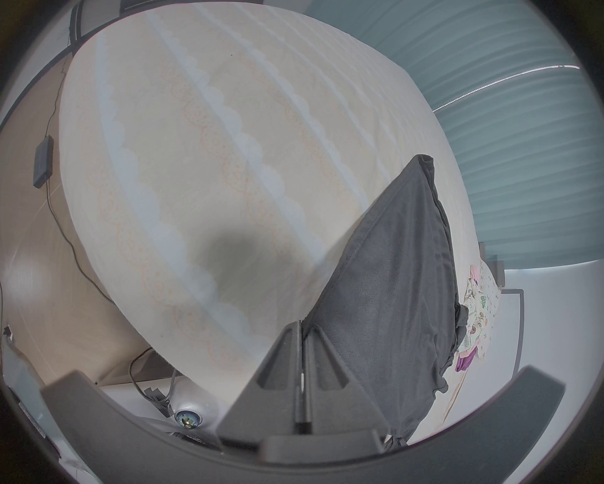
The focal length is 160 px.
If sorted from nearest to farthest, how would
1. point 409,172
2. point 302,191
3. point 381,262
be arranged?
point 302,191
point 381,262
point 409,172

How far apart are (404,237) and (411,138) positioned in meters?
0.27

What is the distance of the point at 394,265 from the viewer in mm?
160

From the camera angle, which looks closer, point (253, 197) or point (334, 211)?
point (253, 197)

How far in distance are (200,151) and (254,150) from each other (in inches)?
1.46

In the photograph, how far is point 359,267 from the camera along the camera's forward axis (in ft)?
0.45

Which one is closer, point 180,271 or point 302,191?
point 180,271

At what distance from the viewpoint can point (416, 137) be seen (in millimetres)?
292

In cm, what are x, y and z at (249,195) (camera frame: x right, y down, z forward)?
(-3.4, -3.1, 10.2)

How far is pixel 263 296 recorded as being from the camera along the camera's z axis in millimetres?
101

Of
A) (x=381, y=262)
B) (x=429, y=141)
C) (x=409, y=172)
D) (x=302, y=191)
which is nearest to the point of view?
(x=302, y=191)

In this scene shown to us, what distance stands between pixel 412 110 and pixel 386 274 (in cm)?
53.2

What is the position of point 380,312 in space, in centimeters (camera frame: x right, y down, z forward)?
(7.8, 6.8, 14.3)

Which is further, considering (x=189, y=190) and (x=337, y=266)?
(x=337, y=266)

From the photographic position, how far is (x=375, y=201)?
167 mm

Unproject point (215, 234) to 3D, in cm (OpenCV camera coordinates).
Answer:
(-5.0, -0.5, 9.0)

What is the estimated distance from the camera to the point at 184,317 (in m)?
0.08

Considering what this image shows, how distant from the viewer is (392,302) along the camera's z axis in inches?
6.04

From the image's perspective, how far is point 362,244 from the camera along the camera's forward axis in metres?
0.14

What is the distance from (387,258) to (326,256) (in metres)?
0.07

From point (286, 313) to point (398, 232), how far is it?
5.84 inches

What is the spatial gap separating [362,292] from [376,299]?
0.83 inches

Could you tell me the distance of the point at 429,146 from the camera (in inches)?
13.94
